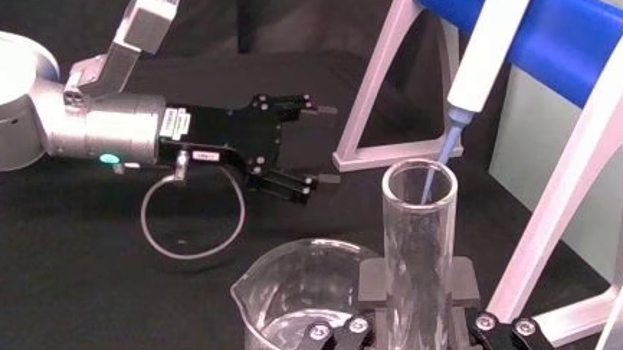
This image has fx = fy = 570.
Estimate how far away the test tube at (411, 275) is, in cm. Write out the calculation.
Real span ≈ 1.5 cm
Edge pixels: (386, 275), (449, 275)
Span in pixels = 449 - 386 = 63 px
Distance = focal length · real span / span in pixels = 570 · 1.5 / 63 = 13.6 cm
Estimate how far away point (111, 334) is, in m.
0.415
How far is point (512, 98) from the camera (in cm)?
106.5
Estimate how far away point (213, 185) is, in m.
0.585
